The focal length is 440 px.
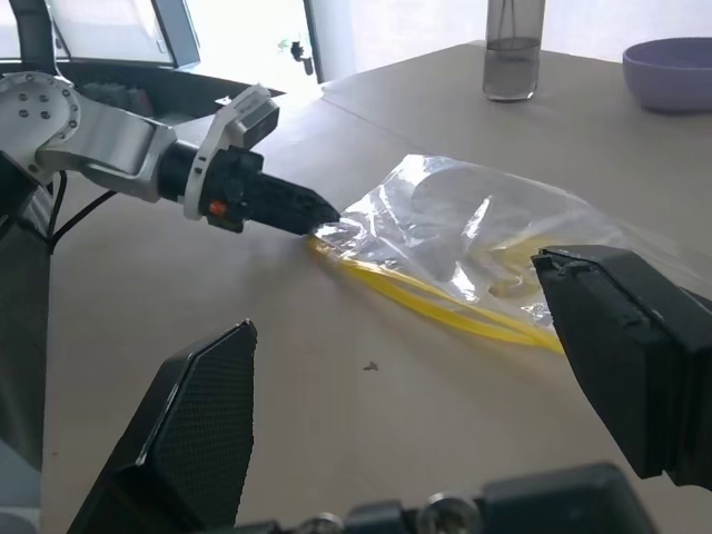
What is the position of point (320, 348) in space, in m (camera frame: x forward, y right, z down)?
(0.282, -0.021, 0.053)

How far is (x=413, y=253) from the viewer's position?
32.6 cm

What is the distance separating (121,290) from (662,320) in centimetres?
35.8

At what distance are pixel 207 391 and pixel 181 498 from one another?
0.74 inches

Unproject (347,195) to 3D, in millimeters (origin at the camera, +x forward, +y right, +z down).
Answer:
(428, -6, -68)

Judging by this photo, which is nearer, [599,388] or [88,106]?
[599,388]

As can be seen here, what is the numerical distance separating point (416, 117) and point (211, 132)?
0.32 metres

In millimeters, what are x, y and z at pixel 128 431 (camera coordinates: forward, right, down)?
(69, -36, 26)

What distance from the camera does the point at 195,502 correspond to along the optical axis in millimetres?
68

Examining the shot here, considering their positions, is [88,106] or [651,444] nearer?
[651,444]

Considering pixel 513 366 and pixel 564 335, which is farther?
pixel 513 366

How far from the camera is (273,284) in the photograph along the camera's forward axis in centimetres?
33.9

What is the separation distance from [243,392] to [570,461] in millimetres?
179

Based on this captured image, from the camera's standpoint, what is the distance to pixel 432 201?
36.2 centimetres

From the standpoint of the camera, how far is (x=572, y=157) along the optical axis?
432 mm

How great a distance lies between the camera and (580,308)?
0.08 m

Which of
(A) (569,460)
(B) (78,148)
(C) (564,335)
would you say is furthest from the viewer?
(B) (78,148)

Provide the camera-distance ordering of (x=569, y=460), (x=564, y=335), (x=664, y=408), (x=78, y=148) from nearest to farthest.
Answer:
(x=664, y=408) → (x=564, y=335) → (x=569, y=460) → (x=78, y=148)

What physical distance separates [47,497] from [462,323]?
0.25m

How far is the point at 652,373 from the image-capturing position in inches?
2.44

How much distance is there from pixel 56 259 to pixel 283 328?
21.8cm

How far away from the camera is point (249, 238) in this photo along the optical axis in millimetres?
394

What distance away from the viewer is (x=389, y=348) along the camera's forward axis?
27.3 centimetres
